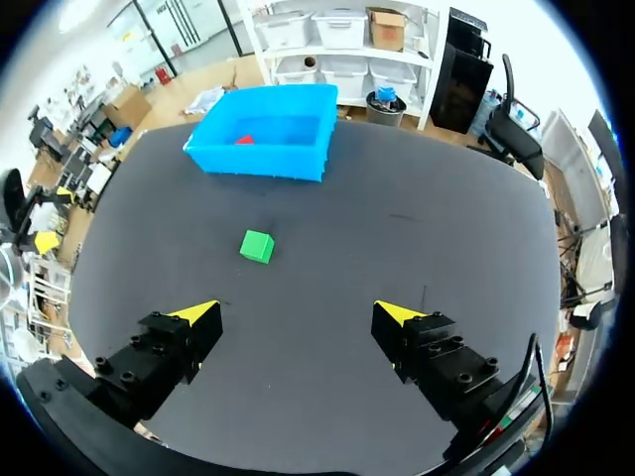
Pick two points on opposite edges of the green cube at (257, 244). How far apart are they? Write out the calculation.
Actual size ≈ 3.4 cm
Edges: (253, 259), (262, 232)
Apparent size = √((262 - 253)² + (259 - 232)²) = 28 px
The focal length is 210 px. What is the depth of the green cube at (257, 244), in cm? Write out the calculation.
Depth = focal length × actual size / apparent size = 210 × 3.4 / 28 = 25.5 cm
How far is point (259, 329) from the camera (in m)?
0.228
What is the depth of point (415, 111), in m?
1.123
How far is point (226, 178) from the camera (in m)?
0.324
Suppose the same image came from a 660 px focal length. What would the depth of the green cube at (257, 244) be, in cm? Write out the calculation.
Depth = focal length × actual size / apparent size = 660 × 3.4 / 28 = 80.1 cm
